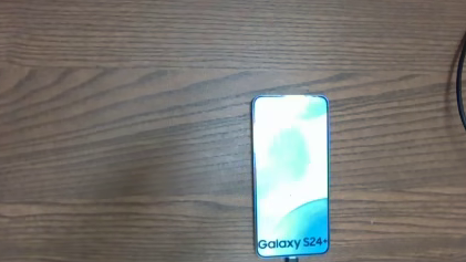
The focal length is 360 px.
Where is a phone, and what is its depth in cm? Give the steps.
Pixel: (290, 117)
Edges: (291, 95), (291, 255)
Apparent size = 255 - 95 = 160 px
Actual size: about 15.6 cm
Depth = focal length * actual size / apparent size = 360 * 15.6 / 160 = 35.1 cm
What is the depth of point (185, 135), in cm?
34.4
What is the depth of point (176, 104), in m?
0.34
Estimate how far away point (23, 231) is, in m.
0.33
